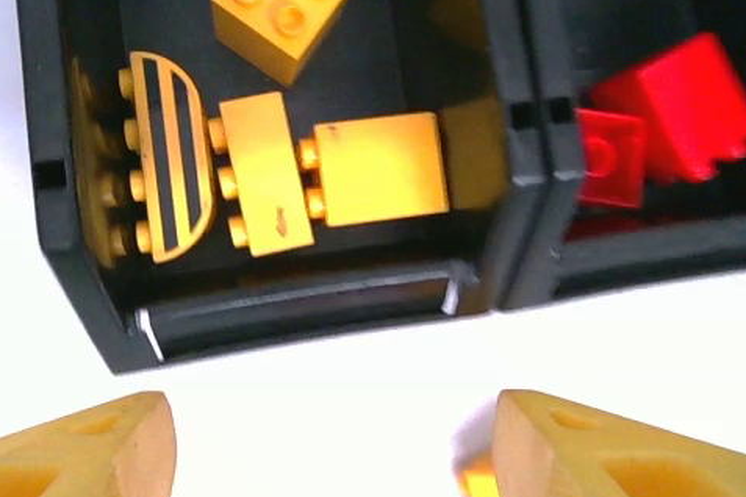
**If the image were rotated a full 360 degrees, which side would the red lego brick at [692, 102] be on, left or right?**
right

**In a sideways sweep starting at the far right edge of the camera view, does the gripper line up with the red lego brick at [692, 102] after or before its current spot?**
before

